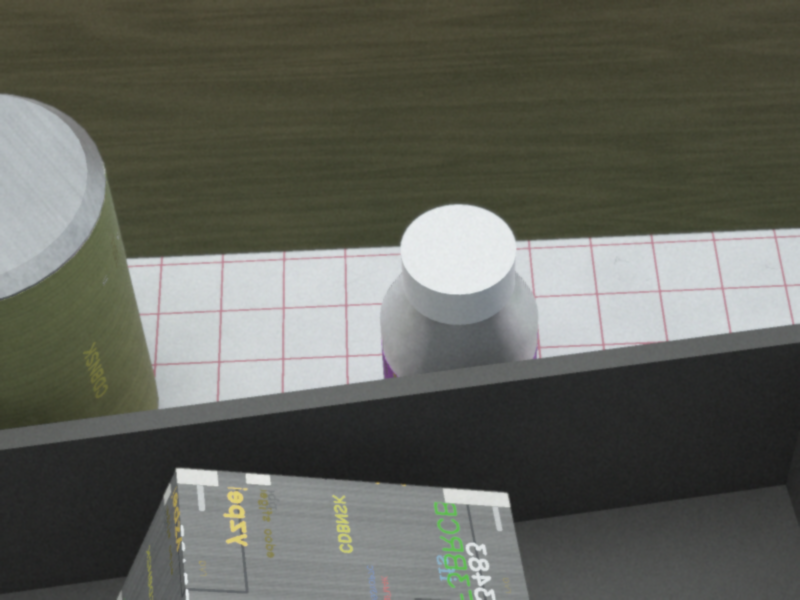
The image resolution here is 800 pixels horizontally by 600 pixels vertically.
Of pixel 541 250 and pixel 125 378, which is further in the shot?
pixel 541 250

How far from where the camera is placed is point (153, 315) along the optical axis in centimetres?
58.0

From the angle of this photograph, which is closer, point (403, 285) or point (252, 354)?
point (403, 285)

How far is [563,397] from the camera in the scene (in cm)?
47.8

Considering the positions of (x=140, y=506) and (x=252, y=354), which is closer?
(x=140, y=506)

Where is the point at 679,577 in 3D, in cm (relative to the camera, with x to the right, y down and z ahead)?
(7.9, 7.9, 51.3)

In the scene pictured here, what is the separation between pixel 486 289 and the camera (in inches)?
18.27

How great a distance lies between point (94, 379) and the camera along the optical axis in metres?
0.496

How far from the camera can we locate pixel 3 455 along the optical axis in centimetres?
46.3

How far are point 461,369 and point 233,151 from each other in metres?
0.616

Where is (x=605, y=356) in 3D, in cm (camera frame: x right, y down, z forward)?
(5.4, 1.5, 47.2)

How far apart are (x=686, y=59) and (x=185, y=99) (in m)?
0.284

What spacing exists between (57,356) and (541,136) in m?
0.623

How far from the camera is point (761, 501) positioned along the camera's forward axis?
1.729 ft

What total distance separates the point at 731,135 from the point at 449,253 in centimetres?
63.2

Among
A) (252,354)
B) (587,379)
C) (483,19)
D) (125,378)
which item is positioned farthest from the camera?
(483,19)

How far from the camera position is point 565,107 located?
1047 millimetres

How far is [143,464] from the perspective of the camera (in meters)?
0.475

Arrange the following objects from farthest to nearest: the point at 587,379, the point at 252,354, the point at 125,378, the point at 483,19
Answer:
1. the point at 483,19
2. the point at 252,354
3. the point at 125,378
4. the point at 587,379

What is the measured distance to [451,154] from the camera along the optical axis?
1076mm

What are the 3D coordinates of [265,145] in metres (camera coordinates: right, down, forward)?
(-0.079, -0.091, 1.064)

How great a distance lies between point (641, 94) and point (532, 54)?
73 millimetres

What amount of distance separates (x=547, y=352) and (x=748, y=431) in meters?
0.083
